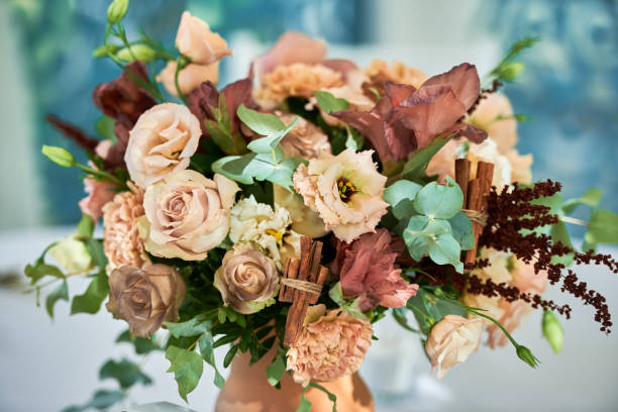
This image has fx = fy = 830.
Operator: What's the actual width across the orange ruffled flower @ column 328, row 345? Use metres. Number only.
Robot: 0.067
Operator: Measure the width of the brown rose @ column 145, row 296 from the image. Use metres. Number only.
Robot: 0.059
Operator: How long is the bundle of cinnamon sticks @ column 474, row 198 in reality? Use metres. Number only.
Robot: 0.079
